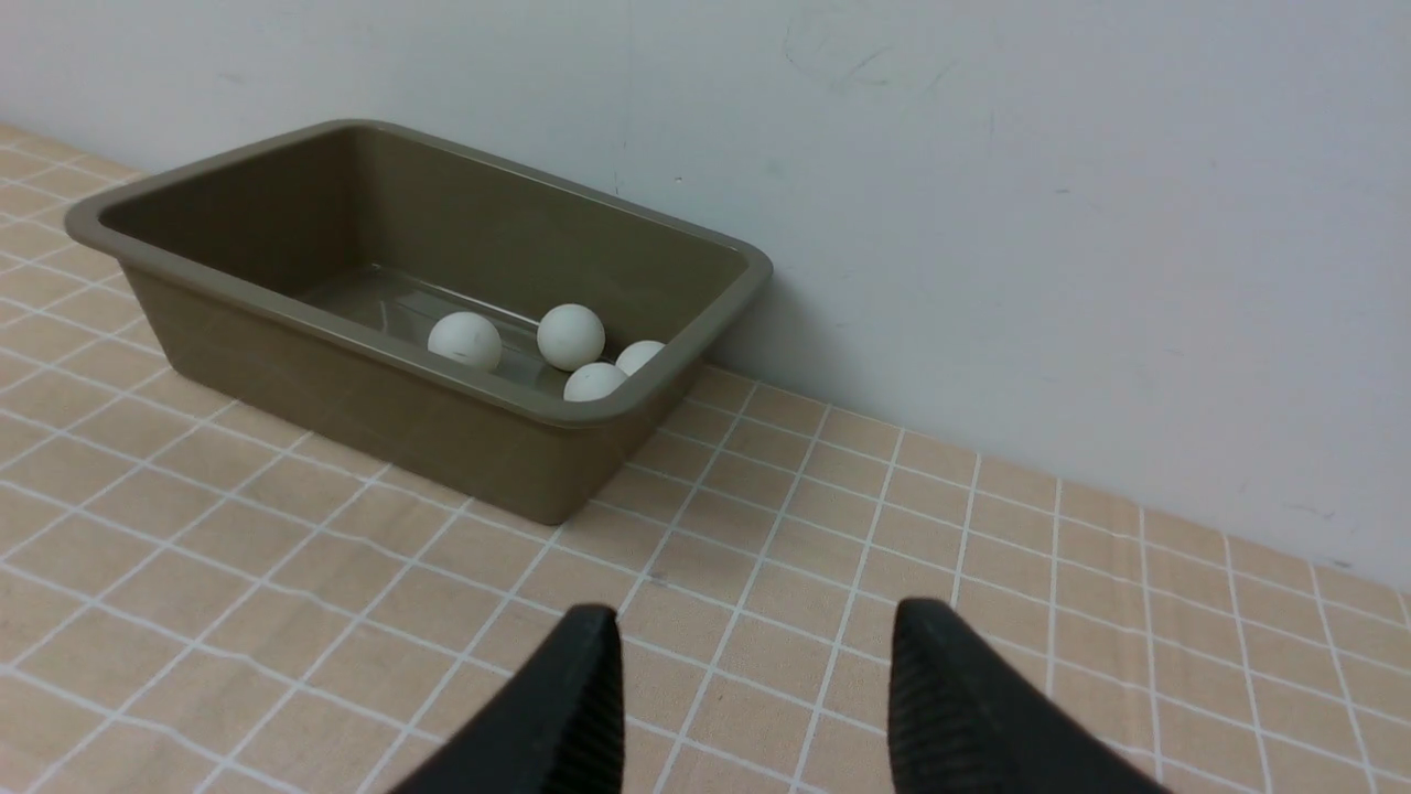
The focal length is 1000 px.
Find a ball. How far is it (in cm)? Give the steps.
Location: (570, 326)
Opposite edges: (539, 351), (599, 321)
Span in pixels = √((599 - 539)² + (351 - 321)²) = 67 px
Actual span ≈ 4.0 cm
Depth = focal length × actual span / span in pixels = 1000 × 4.0 / 67 = 59.7 cm
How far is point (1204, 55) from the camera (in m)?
0.470
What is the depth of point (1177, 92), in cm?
48.2
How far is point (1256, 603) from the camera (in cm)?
53.2
